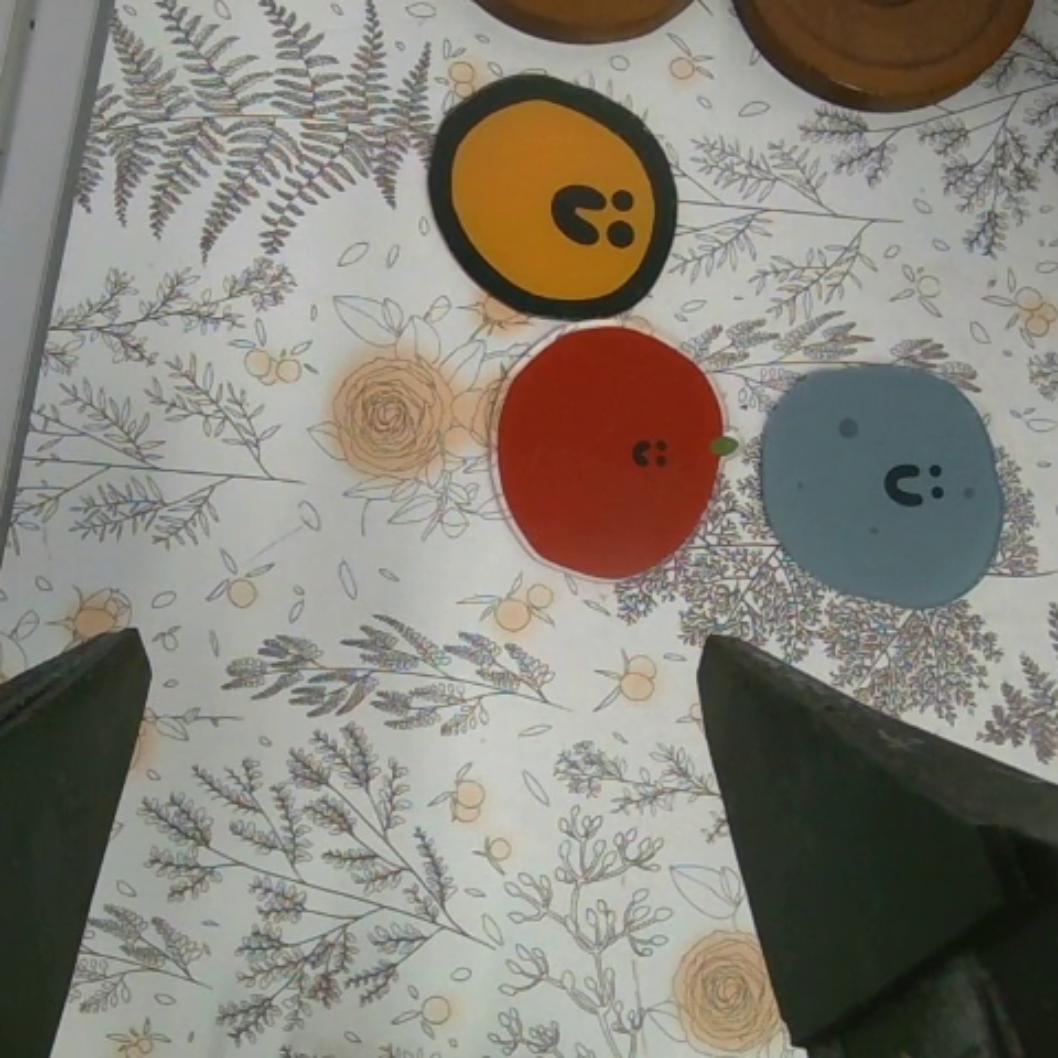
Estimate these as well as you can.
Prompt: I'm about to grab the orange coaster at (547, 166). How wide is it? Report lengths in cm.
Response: about 8.8 cm

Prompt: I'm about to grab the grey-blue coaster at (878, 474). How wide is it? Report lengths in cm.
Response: about 8.4 cm

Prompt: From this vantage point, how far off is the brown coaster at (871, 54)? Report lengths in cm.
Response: about 32.9 cm

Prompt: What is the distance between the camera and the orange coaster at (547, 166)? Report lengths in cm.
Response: about 32.8 cm

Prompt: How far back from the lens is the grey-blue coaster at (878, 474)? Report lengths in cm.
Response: about 32.5 cm

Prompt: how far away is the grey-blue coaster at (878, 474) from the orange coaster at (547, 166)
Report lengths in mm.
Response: about 156 mm

